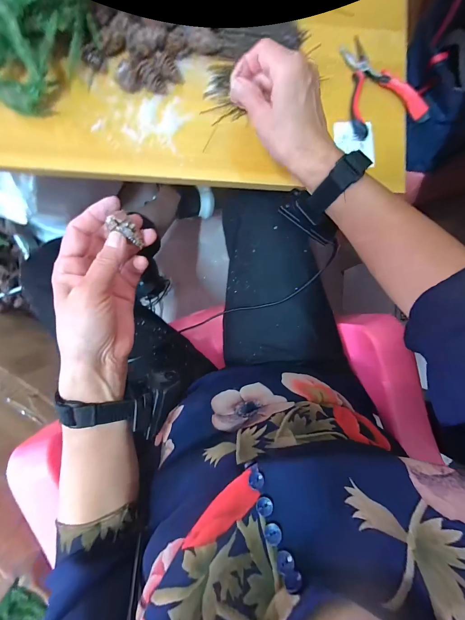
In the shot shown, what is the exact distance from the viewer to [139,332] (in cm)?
40.9

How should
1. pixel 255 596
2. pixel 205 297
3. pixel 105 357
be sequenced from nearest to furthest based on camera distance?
1. pixel 255 596
2. pixel 105 357
3. pixel 205 297

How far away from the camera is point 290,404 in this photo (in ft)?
0.983

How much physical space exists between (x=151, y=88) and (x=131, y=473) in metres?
0.433

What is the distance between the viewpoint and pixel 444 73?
1.429ft

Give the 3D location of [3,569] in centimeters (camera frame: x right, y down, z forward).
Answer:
(-29.9, 33.9, 34.3)

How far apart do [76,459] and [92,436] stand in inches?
0.96

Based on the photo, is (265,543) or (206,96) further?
(206,96)

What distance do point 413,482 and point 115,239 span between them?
11.03 inches

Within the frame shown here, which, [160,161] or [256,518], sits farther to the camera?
[160,161]

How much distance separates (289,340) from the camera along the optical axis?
39.1 centimetres

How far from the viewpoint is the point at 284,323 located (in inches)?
15.53

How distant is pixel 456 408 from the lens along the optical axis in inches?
9.15

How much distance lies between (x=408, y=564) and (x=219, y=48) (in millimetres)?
508

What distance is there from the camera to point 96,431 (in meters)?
0.234

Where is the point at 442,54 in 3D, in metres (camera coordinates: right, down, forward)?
(0.335, -0.409, 0.420)

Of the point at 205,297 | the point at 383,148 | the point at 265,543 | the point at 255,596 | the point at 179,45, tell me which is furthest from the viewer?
the point at 205,297

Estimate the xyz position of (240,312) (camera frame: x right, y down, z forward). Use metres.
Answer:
(0.013, 0.005, 0.420)

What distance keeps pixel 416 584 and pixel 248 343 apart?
29.7 cm

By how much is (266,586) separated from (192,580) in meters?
0.048

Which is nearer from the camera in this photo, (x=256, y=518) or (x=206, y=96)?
(x=256, y=518)

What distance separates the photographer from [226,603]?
6.20 inches

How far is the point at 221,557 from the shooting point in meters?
0.178
